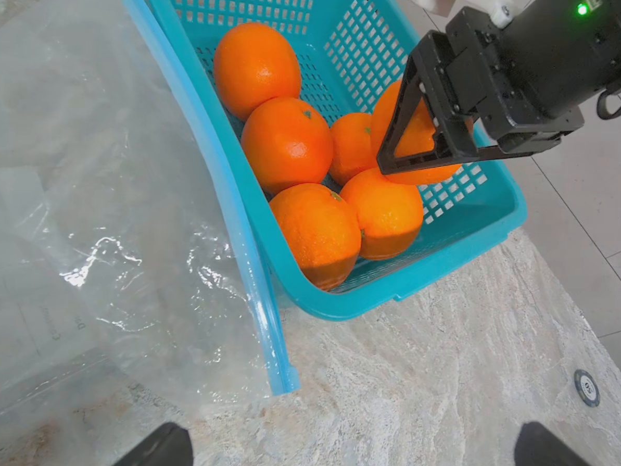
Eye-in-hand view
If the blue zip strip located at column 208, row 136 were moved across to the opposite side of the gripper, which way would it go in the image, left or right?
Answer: Right
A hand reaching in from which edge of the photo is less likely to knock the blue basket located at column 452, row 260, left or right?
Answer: Left
